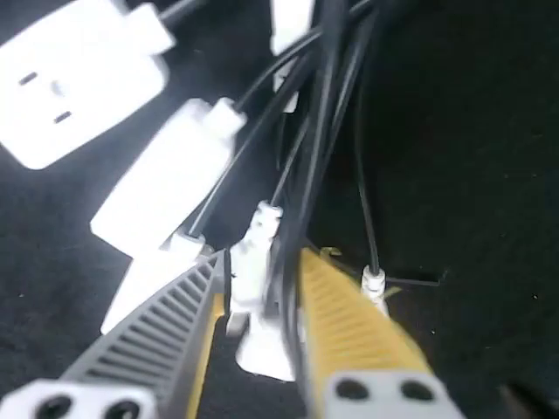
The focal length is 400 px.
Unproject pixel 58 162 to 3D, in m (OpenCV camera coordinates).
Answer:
(-0.073, -0.014, 0.139)

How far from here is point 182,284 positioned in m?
0.109

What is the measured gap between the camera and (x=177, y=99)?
5.03 inches

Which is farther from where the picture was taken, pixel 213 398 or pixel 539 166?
pixel 213 398

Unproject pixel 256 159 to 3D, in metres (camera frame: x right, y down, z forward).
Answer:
(-0.004, -0.015, 0.139)

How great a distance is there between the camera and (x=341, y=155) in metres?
0.140

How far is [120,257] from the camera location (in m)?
0.163

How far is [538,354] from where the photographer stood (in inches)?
8.34

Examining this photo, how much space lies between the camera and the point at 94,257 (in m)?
0.162

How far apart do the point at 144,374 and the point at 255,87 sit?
0.080 m

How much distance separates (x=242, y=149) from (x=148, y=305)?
0.173ft

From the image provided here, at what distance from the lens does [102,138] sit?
135 mm

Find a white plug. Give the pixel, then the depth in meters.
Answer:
(255, 263), 0.130 meters

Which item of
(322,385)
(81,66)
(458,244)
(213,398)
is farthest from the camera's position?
(213,398)

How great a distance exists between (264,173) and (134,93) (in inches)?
2.02

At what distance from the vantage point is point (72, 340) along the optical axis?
0.188 metres

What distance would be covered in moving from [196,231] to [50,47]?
68 mm

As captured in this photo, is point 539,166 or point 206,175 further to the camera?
point 539,166
